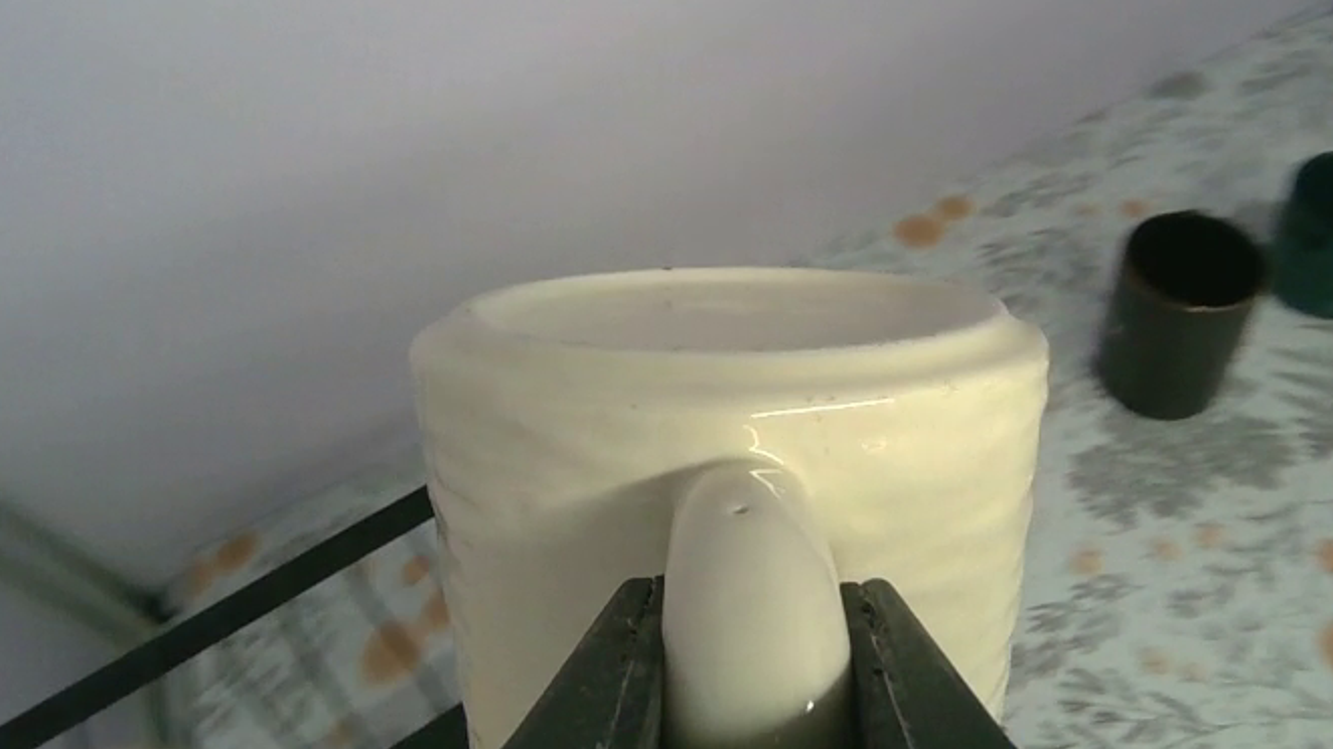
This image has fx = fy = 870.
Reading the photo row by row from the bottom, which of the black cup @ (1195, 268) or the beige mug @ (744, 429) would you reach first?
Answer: the beige mug
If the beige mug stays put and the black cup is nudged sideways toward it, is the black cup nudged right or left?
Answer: left
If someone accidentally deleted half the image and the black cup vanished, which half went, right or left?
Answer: right
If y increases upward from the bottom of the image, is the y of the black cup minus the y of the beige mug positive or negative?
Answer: positive
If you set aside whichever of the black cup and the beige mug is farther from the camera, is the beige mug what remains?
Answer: yes
